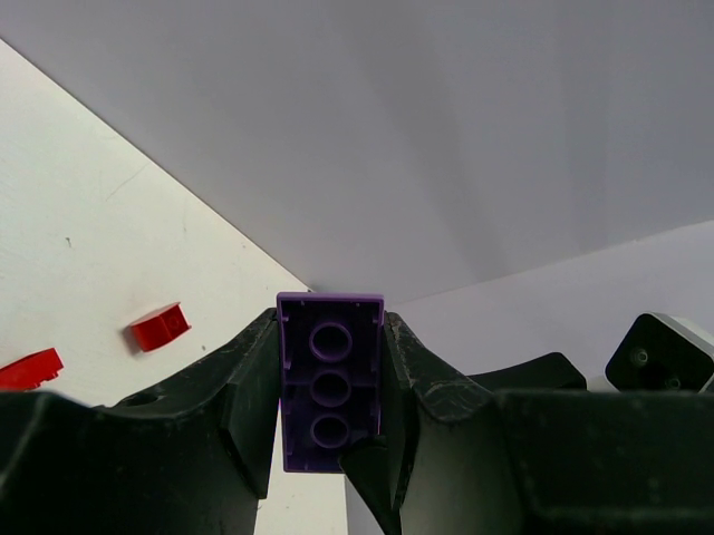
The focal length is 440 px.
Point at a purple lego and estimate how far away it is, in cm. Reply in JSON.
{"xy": [330, 331], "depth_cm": 13.6}
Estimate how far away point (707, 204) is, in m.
0.744
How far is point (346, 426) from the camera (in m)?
0.137
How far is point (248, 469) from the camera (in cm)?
9.4
